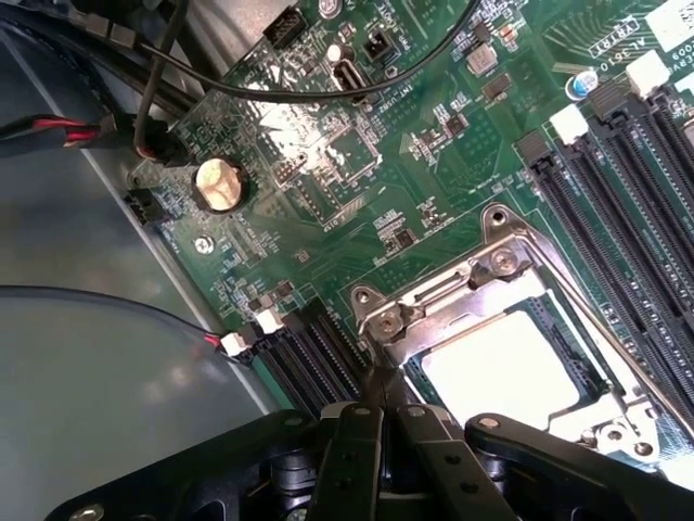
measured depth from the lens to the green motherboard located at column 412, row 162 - 14.5 cm
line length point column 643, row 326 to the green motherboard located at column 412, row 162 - 9.0 cm
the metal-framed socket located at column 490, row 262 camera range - 14.0 cm
